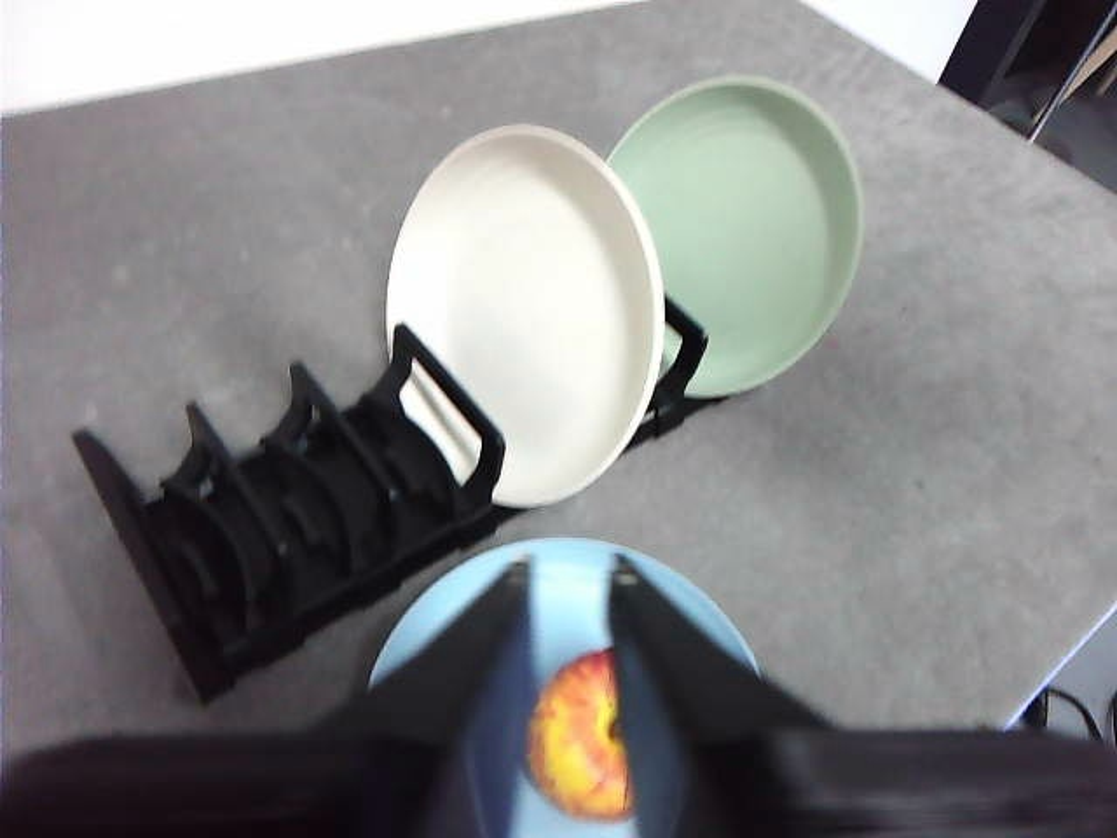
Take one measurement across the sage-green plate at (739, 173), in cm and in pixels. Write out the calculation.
Physical size ~ 18.9 cm
Edges: (704, 83), (798, 359)
Size in the image = sqrt((798 - 704)**2 + (359 - 83)**2) = 292 px
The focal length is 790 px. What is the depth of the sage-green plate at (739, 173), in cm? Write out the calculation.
Depth = focal length * physical size / size in the image = 790 * 18.9 / 292 = 51.1 cm
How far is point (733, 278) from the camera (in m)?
0.526
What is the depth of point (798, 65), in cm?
93.8
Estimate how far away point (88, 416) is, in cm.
47.9
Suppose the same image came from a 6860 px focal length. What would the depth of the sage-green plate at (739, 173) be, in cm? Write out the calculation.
Depth = focal length * physical size / size in the image = 6860 * 18.9 / 292 = 444.0 cm
